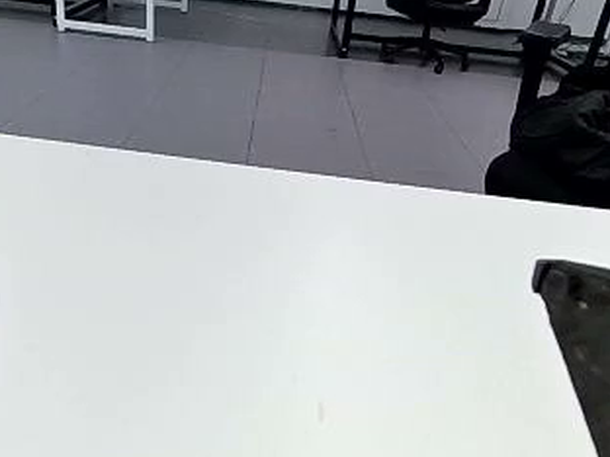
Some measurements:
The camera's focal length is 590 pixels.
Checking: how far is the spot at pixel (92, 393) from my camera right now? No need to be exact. 21 cm.
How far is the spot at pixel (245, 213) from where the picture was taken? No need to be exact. 33 cm.
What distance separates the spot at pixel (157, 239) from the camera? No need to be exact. 30 cm.
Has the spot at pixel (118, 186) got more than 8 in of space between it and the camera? Yes.
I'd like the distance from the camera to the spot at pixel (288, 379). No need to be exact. 23 cm.
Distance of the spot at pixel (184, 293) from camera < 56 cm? Yes.
